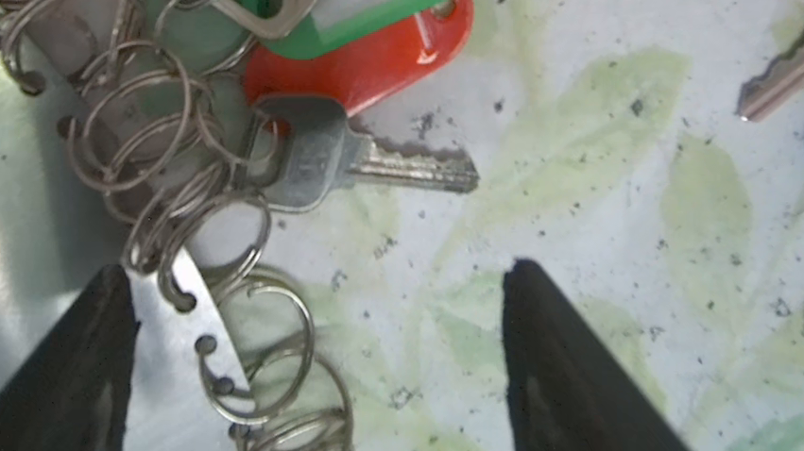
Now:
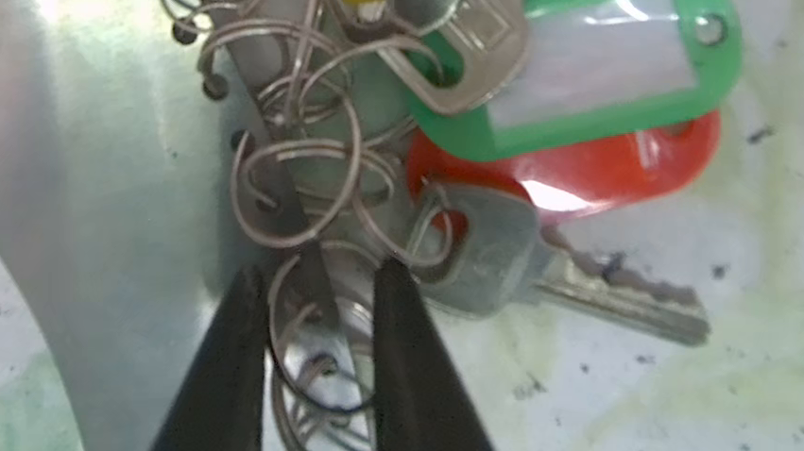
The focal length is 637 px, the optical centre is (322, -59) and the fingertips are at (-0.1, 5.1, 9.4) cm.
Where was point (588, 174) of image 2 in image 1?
[386, 61]
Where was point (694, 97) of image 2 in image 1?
out of view
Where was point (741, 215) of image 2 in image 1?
[504, 59]
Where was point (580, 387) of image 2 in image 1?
[421, 230]
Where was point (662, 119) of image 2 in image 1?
out of view
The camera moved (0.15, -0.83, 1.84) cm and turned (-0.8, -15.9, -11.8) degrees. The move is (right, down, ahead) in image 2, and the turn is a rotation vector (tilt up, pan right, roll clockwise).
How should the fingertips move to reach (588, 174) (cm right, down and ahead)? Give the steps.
Same point in image 1: (386, 61)
Lens distortion: small
Corrected for the turn = (386, 61) rotated by (0.8, 15.9, 11.8) degrees = (545, 89)
Disparity in y = 89 - 174 = -85 px
Pixels from centre = 89 - (-59) = 148 px
Depth = (focal length × move down - pixels from centre × move ahead) / disparity = (637 × (-0.83) - 148 × 1.84) / (-85) = (-528.71 - 272.32) / (-85) = -801.03 / (-85) = 9.4 cm
Right of the camera ≈ 3.9 cm
Down from the camera ≈ 3.2 cm
Offset = (right, down, depth) - fingertips = (3.9, 3.2, 9.4) - (-0.1, 5.1, 9.4) = (4.0, -1.9, 0.0) cm
Between the fingers? maybe
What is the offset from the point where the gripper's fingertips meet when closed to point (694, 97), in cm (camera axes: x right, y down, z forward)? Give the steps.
Same point in image 1: out of view, so can't triangulate
Depth ≈ 9.4 cm
Right of the camera = (x - centre x) × depth / focal length = (694 - 322) × 9.4 / 637 = 5.5 cm
Down from the camera = (y - centre y) × depth / focal length = (97 - (-59)) × 9.4 / 637 = 2.3 cm
Offset = (right, down, depth) - fingertips = (5.5, 2.3, 9.4) - (-0.1, 5.1, 9.4) = (5.6, -2.8, 0.0) cm
Between the fingers? no
